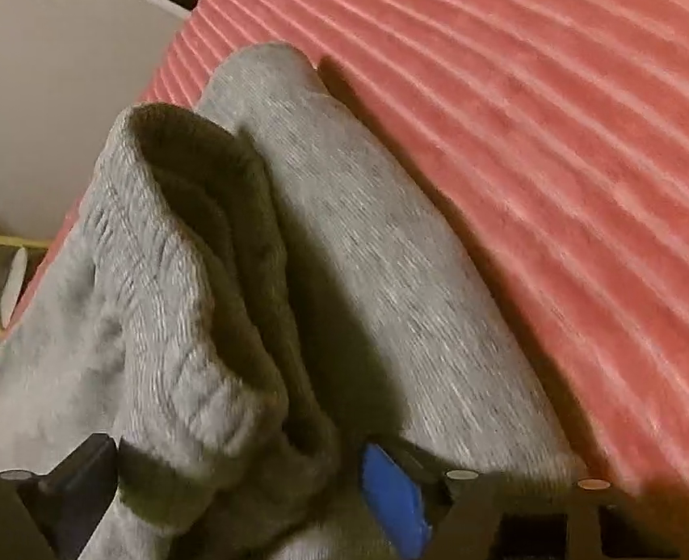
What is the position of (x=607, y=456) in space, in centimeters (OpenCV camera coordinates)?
(6.4, 4.0, 13.2)

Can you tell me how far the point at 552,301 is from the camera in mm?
158

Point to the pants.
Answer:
[214, 308]

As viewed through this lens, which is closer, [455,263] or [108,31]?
[455,263]

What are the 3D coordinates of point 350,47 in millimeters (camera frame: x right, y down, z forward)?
(6, -111, 278)

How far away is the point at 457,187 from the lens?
0.199m

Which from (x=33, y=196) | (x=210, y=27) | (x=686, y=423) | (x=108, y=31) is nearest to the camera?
(x=686, y=423)

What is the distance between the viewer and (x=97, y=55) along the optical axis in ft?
5.519

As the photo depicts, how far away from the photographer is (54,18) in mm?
1561

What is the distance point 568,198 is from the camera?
0.542 ft

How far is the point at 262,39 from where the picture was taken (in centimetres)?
35.8

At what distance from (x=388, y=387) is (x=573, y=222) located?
2.71 inches

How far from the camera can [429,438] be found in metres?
0.144

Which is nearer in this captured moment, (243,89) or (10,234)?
(243,89)

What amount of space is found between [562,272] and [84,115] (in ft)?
6.360

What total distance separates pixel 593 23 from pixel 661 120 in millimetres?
47

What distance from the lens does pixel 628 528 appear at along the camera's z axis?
8.1 centimetres

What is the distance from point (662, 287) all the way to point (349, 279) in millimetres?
92
